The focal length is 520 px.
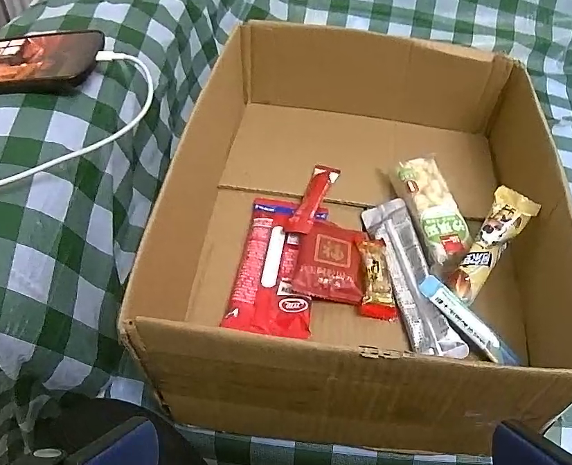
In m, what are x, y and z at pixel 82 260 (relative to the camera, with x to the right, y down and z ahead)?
(-0.148, 0.017, 0.354)

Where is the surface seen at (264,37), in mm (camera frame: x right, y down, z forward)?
(-24, -197, 492)

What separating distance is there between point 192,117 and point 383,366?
231 mm

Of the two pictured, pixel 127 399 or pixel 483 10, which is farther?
pixel 483 10

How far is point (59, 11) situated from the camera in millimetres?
451

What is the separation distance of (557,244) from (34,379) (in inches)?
15.06

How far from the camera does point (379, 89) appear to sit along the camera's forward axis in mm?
521

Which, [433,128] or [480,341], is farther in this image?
[433,128]

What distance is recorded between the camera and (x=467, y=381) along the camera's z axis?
0.26 meters

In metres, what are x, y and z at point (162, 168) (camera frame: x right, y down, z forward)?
(-0.123, -0.065, 0.503)

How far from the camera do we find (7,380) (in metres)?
0.30

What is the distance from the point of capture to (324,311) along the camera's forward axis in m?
0.39

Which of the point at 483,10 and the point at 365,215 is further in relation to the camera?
the point at 483,10

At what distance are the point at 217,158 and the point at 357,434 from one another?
26.8 centimetres

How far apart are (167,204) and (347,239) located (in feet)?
0.50

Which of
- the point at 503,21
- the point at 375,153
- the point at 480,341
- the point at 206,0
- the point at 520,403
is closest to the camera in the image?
the point at 520,403

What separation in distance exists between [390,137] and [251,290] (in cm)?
24.0

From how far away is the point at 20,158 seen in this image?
1.080 feet

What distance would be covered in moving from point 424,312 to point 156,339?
0.20 metres

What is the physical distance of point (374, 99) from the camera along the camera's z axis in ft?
1.74

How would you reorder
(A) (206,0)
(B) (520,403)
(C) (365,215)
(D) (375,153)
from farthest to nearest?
1. (A) (206,0)
2. (D) (375,153)
3. (C) (365,215)
4. (B) (520,403)

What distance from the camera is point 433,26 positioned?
70.4 centimetres

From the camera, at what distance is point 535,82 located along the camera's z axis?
647mm
